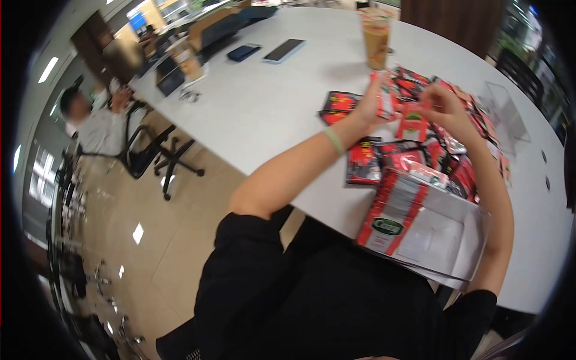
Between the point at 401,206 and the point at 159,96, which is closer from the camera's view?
the point at 401,206

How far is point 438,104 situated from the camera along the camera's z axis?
236 millimetres

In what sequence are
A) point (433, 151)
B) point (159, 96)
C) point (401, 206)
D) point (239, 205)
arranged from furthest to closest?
point (159, 96), point (433, 151), point (239, 205), point (401, 206)

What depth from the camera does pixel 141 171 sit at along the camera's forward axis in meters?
0.844

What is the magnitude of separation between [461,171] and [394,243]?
0.627 ft

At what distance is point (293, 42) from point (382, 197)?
56.8 centimetres

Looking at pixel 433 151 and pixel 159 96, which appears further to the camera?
pixel 159 96

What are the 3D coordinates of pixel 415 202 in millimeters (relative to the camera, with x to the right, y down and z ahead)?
(154, 47, 202)

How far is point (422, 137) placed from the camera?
0.844 feet

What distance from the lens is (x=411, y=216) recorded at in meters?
0.206

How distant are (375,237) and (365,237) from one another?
0.016 metres

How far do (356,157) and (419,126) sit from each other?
0.429ft

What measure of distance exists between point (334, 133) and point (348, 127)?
0.026 metres

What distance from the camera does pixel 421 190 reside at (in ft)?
0.663

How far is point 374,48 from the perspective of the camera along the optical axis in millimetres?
351

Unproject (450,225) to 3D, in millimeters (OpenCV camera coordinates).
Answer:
(269, 102, 229)

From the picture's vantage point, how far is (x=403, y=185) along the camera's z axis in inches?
8.26

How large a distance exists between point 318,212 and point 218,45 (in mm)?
903

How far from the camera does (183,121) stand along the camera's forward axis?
463mm

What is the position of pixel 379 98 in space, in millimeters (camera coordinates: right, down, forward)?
(143, -119, 282)

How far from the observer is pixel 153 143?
33.22 inches

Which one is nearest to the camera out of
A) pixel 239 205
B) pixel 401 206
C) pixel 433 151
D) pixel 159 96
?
pixel 401 206

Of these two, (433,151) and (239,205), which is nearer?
(239,205)
